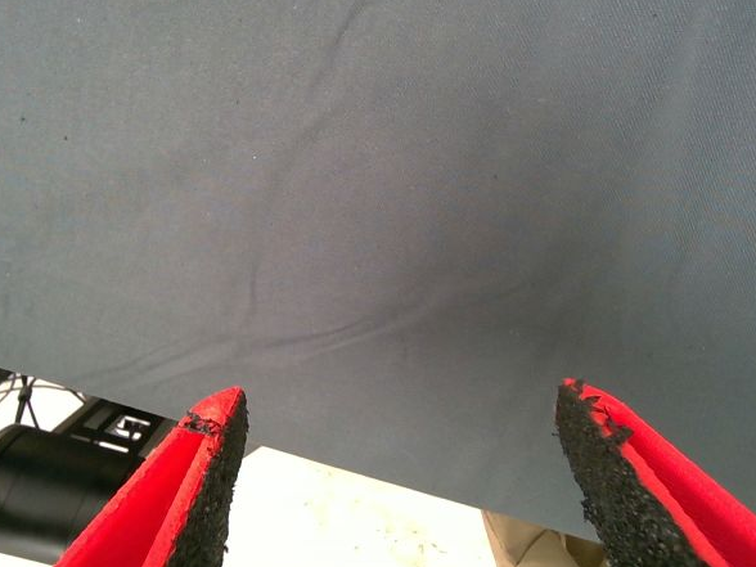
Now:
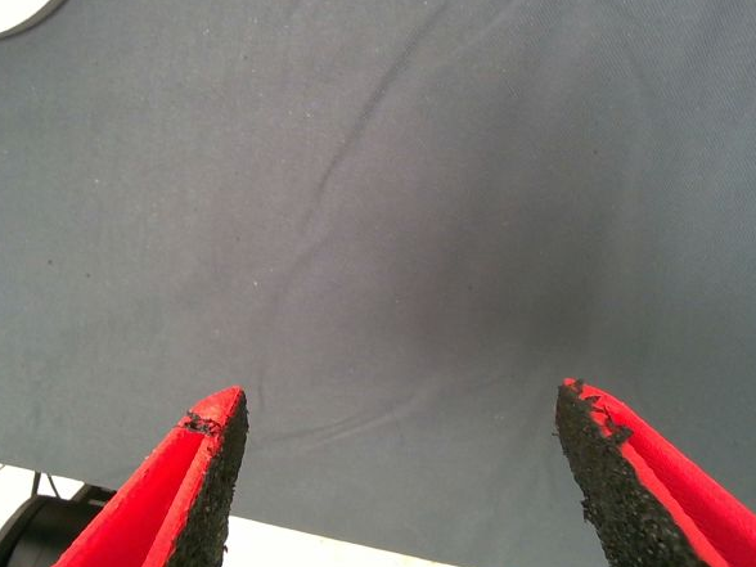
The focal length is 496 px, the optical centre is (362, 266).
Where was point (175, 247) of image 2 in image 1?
[166, 108]
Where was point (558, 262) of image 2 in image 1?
[597, 152]
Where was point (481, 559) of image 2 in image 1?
[480, 494]
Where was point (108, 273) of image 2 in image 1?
[89, 136]
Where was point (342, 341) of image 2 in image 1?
[347, 233]
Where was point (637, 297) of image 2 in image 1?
[680, 200]
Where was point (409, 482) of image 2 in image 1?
[409, 403]
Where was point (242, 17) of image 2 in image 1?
out of view
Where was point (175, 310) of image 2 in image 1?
[163, 185]
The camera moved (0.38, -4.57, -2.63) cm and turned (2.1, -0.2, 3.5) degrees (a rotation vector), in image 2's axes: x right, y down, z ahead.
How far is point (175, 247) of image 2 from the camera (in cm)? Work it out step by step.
Match in image 1: (166, 108)
Lens distortion: small
With the camera's turn undone = (166, 108) rotated by (-2.1, 0.2, -3.5) degrees = (161, 140)
Parallax in y = 140 - 247 = -107 px
Pixels from centre = 140 - 266 = -126 px
Depth = (focal length * move down - pixels from centre * move ahead) / parallax = (496 * (-4.57) - (-126) * (-2.63)) / (-107) = (-2266.72 - 331.38) / (-107) = -2598.1 / (-107) = 24.3 cm
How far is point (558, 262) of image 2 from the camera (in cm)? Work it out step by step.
Match in image 1: (597, 152)
Lens distortion: small
With the camera's turn undone = (597, 152) rotated by (-2.1, 0.2, -3.5) degrees = (590, 157)
Parallax in y = 157 - 262 = -105 px
Pixels from centre = 157 - 266 = -109 px
Depth = (focal length * move down - pixels from centre * move ahead) / parallax = (496 * (-4.57) - (-109) * (-2.63)) / (-105) = (-2266.72 - 286.67) / (-105) = -2553.39 / (-105) = 24.3 cm
